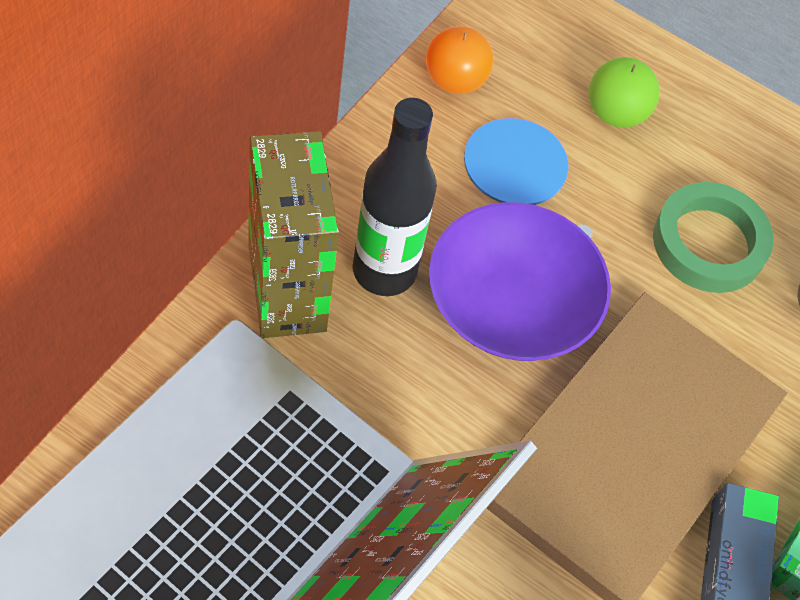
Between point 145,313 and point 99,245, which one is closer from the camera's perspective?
point 99,245

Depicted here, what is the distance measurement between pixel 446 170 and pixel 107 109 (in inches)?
13.42

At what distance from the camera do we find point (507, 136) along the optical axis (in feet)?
4.30

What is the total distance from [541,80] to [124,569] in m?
0.64

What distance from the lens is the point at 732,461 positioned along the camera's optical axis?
113.8 cm

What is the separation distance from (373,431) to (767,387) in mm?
351

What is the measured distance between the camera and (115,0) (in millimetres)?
1217

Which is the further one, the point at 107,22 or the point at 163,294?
the point at 163,294

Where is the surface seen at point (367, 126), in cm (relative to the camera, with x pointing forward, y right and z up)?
(130.4, -3.2, 16.9)

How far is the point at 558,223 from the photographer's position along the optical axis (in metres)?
1.23

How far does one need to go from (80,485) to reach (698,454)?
0.52 metres

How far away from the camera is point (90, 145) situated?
1329 mm

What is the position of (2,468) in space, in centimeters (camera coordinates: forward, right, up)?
(158.9, -47.3, -20.0)

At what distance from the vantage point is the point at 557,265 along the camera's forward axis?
48.57 inches

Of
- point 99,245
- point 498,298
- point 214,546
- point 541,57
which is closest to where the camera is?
point 214,546

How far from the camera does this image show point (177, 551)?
1.06 m

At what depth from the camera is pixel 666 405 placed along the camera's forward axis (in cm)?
115.8
